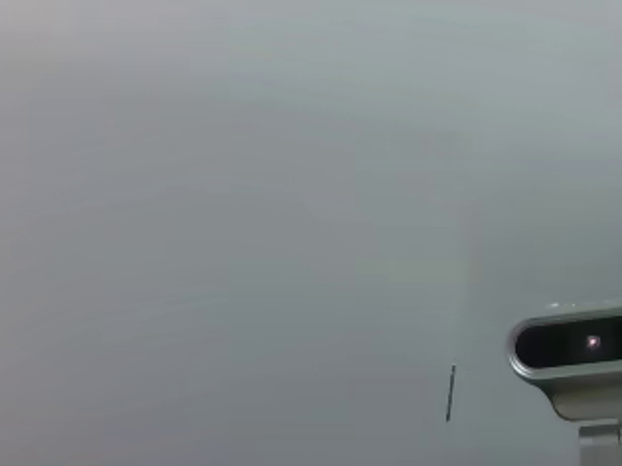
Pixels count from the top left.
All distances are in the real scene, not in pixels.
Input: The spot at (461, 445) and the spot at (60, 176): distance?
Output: 34.8 centimeters
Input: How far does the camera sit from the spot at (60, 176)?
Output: 87.6 centimeters
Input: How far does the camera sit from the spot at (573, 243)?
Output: 85.5 centimeters
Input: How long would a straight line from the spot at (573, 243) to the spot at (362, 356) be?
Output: 17.2 centimeters
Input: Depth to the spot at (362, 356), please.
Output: 86.6 centimeters
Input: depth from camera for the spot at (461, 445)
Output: 86.4 centimeters
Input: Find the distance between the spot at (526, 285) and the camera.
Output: 85.8 centimeters
